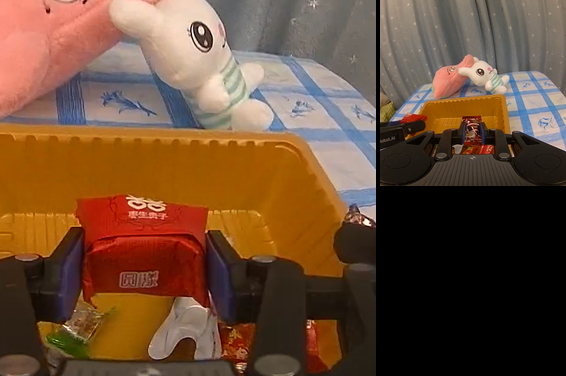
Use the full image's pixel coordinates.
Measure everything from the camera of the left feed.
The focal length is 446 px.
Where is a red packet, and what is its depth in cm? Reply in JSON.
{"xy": [142, 243], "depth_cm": 13.1}
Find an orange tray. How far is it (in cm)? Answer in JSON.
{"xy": [16, 172], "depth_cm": 30.1}
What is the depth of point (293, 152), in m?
0.342
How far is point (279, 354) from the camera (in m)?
0.062
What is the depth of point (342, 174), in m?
0.446
